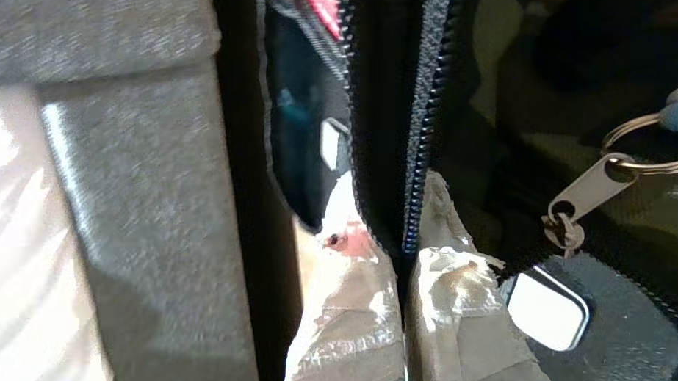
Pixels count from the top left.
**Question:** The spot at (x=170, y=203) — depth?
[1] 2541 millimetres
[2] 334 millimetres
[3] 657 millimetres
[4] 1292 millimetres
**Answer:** [3]

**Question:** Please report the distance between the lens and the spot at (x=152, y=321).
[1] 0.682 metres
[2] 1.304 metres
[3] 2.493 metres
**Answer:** [1]

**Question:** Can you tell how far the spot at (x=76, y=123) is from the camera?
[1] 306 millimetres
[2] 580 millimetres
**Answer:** [2]

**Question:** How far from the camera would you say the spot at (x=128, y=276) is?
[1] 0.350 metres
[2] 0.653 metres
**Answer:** [2]

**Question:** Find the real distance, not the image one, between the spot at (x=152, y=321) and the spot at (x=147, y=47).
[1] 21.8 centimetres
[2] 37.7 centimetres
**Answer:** [2]

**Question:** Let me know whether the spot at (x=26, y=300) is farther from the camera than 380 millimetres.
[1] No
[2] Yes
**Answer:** [2]

